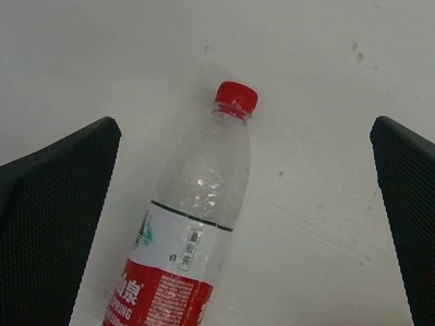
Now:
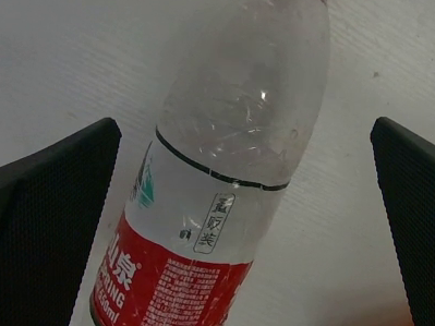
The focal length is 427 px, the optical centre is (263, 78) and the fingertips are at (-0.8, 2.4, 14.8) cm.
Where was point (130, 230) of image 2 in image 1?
[135, 265]
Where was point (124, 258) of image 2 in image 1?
[131, 284]
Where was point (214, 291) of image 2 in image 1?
[189, 302]
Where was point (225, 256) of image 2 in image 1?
[196, 274]
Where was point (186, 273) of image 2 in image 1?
[173, 284]
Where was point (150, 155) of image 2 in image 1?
[149, 215]
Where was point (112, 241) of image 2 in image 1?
[121, 280]
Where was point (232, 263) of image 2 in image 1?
[200, 280]
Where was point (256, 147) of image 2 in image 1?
[213, 201]
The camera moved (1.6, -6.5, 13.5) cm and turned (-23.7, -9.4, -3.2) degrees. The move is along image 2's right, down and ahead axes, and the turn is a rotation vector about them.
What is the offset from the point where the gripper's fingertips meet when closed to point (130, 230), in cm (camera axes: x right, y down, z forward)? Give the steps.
In image 1: (135, 265)
Lens distortion: small
With the camera's turn undone = (135, 265) rotated by (23.7, 9.4, 3.2) degrees = (212, 70)
Disparity in y = 70 - 230 = -160 px
Pixels from centre = 70 - 78 = -8 px
Depth = (focal length · move down - pixels from centre · move ahead) / disparity = (427 · (-6.5) - (-8) · 13.5) / (-160) = (-2775.5 - (-108)) / (-160) = -2667.5 / (-160) = 16.7 cm
Right of the camera = (x - centre x) · depth / focal length = (130 - 263) · 16.7 / 427 = -5.2 cm
Down from the camera = (y - centre y) · depth / focal length = (230 - 78) · 16.7 / 427 = 5.9 cm
From the fingertips = (right, down, depth) - fingertips = (-5.2, 5.9, 16.7) - (-0.8, 2.4, 14.8) = (-4.4, 3.5, 1.9) cm
Is that point where the fingertips would close? no
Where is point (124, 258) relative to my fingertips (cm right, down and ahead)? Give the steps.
In image 1: (131, 284)
Lens distortion: small
With the camera's turn undone = (131, 284) rotated by (23.7, 9.4, 3.2) degrees = (209, 85)
Disparity in y = 85 - 258 = -173 px
Pixels from centre = 85 - 78 = 7 px
Depth = (focal length · move down - pixels from centre · move ahead) / disparity = (427 · (-6.5) - 7 · 13.5) / (-173) = (-2775.5 - 94.5) / (-173) = -2870 / (-173) = 16.6 cm
Right of the camera = (x - centre x) · depth / focal length = (124 - 263) · 16.6 / 427 = -5.4 cm
Down from the camera = (y - centre y) · depth / focal length = (258 - 78) · 16.6 / 427 = 7.0 cm
From the fingertips = (right, down, depth) - fingertips = (-5.4, 7.0, 16.6) - (-0.8, 2.4, 14.8) = (-4.6, 4.6, 1.8) cm
Is that point where the fingertips would close? no
